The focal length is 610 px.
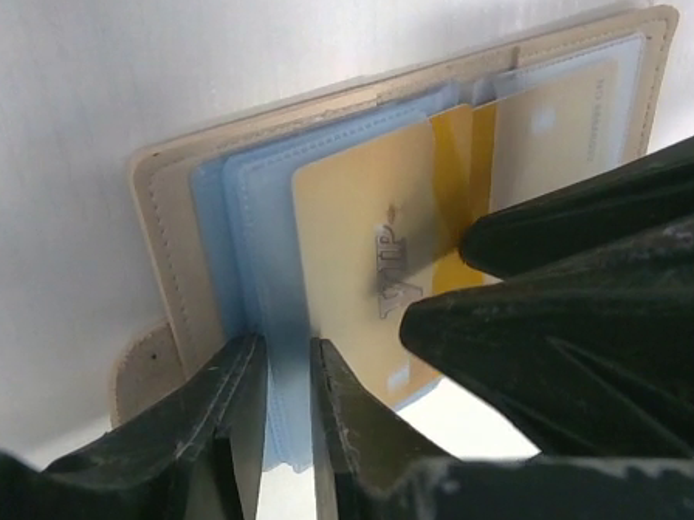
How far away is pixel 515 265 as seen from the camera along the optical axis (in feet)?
0.541

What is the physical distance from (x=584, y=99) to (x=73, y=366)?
0.155 m

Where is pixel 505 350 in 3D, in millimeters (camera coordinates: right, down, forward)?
(33, 19, 128)

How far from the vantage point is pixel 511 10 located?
15.6 centimetres

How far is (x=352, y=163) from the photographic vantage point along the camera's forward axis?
0.139 meters

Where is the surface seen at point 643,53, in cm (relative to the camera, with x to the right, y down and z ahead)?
(8.8, -6.1, 18.7)

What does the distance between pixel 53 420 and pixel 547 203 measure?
0.431 ft

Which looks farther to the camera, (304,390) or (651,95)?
(651,95)

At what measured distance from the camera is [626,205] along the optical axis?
14.6cm

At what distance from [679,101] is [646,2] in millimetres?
45

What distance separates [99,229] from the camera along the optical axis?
0.121 metres

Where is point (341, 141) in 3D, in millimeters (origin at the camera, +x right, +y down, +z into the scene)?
(-1, -26, 137)

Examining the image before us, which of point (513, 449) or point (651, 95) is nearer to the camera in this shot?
point (651, 95)

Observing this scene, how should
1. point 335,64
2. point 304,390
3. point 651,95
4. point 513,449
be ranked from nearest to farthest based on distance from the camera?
point 335,64
point 304,390
point 651,95
point 513,449

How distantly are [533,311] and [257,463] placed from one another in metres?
0.074

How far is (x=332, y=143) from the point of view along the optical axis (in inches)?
5.35

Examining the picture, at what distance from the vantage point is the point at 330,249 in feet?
0.478

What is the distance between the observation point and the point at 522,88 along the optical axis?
0.166 metres

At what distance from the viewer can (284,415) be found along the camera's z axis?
16.3 centimetres

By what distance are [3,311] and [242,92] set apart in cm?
6.6

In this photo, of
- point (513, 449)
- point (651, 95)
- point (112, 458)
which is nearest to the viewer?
point (112, 458)

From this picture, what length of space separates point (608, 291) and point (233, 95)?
82 millimetres
